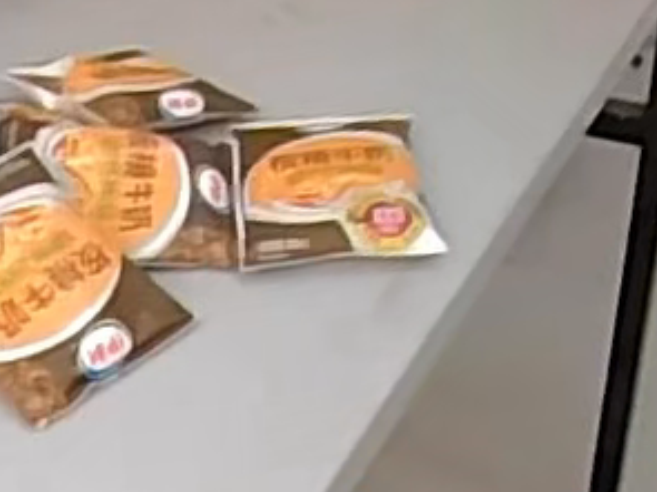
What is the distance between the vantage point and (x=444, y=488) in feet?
5.96

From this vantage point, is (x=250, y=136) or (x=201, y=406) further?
(x=250, y=136)

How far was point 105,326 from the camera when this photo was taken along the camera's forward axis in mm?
643

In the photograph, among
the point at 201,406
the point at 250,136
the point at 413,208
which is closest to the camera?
the point at 201,406

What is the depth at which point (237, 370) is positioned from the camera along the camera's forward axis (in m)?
0.64

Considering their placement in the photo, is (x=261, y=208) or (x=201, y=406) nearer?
(x=201, y=406)

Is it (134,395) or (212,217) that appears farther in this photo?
(212,217)

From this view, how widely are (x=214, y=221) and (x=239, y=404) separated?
12.7 cm

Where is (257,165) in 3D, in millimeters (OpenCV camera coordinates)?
(-38, -43, 754)

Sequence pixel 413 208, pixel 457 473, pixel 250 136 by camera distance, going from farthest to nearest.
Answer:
pixel 457 473 > pixel 250 136 > pixel 413 208

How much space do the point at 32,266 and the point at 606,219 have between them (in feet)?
3.60

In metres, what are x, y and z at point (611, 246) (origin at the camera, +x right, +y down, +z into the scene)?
(0.319, 0.001, 1.621)

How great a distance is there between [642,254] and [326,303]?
81.9 centimetres

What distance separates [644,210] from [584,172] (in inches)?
10.25

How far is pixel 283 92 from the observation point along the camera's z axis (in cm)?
87.5

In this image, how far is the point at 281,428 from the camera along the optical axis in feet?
2.01

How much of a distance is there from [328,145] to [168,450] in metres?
0.22

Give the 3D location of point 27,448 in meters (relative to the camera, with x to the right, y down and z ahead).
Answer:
(-0.130, 0.088, 0.601)

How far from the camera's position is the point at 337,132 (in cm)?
77.7

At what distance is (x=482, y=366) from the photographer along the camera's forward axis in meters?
1.75

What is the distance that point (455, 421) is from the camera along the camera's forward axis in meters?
1.78

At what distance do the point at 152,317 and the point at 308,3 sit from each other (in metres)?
0.38

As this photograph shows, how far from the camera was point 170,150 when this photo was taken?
73.8 cm
